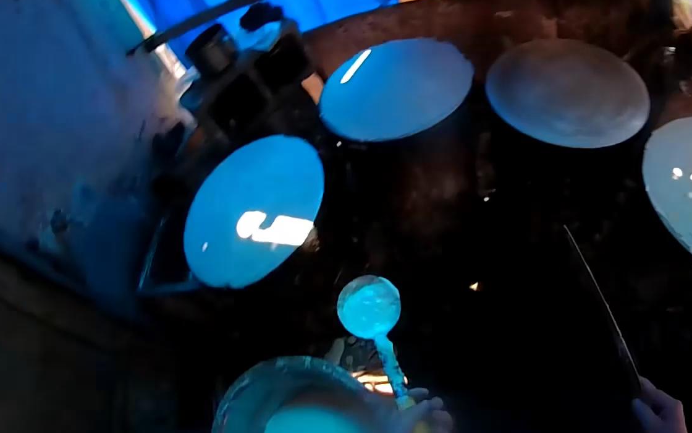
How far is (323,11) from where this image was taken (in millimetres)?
1151

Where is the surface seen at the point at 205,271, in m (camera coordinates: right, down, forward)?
(-0.313, 0.112, 0.783)

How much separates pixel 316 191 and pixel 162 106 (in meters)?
0.97

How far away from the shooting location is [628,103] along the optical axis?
2.032 ft

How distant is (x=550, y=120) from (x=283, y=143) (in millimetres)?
581

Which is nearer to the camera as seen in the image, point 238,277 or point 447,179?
point 238,277

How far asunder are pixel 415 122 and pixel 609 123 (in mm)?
409

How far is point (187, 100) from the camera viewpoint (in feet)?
3.33

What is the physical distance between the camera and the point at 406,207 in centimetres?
101.5

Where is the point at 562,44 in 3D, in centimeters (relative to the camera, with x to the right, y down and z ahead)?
(51.1, -45.0, 76.8)

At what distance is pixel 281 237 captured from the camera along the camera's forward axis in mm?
740

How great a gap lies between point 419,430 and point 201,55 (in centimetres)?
104.0

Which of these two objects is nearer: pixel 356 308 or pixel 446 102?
pixel 356 308

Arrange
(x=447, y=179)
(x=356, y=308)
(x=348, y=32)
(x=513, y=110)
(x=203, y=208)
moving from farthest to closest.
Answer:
(x=348, y=32), (x=447, y=179), (x=203, y=208), (x=513, y=110), (x=356, y=308)

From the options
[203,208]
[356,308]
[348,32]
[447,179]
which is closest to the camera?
[356,308]

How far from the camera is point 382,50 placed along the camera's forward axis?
964 mm

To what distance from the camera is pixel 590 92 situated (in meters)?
0.66

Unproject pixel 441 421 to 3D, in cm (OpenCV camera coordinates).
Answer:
(9.6, 23.1, 37.2)

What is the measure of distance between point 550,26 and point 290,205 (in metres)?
0.92

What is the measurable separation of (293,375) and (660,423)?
72.2 cm

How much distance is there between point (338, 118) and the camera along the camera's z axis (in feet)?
2.87

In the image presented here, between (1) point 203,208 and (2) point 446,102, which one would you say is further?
(1) point 203,208

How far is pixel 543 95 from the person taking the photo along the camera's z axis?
0.70 m
